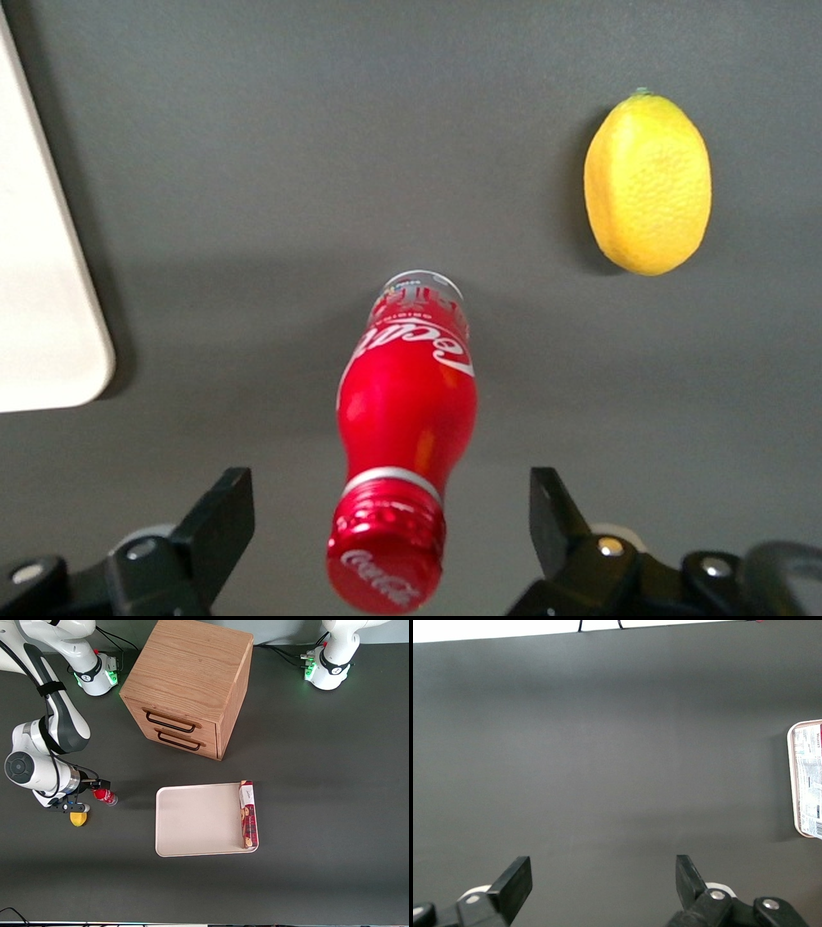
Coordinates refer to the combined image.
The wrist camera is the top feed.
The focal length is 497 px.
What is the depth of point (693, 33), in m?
0.235
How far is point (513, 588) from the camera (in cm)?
33.4
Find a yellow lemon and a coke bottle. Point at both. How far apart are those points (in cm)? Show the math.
Yellow lemon: at (646, 182), depth: about 21.5 cm
Coke bottle: at (401, 436), depth: about 13.6 cm
Difference across the image: about 13.8 cm
Depth difference = 21.5 - 13.6 = 7.9 cm
Total distance = sqrt(difference across the image^2 + depth difference^2) = sqrt(13.8^2 + 7.9^2) = 15.9 cm
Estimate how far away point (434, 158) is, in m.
0.255
